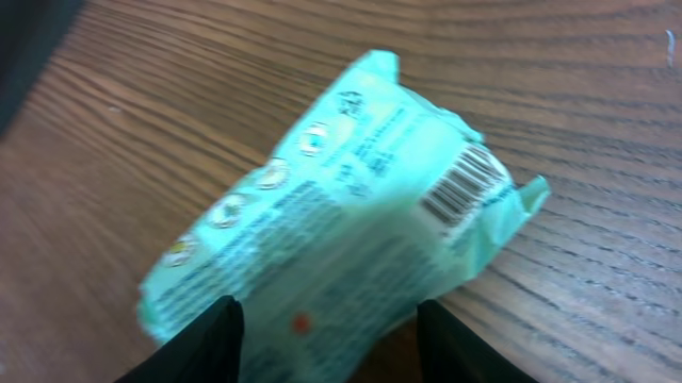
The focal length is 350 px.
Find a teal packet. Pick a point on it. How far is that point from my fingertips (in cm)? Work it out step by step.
Where the fingertips would meet: at (337, 316), depth ≈ 9.5 cm
Teal packet: at (379, 209), depth ≈ 10.3 cm
Ahead = object depth - fingertip depth = 10.3 - 9.5 = 0.8 cm
Right of the fingertips ≈ 1.3 cm
Down from the fingertips ≈ -2.9 cm
Straight-line distance = √(ahead² + right² + down²) = √(0.8² + 1.3² + (-2.9)²) = 3.3 cm
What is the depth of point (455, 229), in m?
0.093
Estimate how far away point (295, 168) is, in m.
0.115
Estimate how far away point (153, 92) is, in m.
0.180
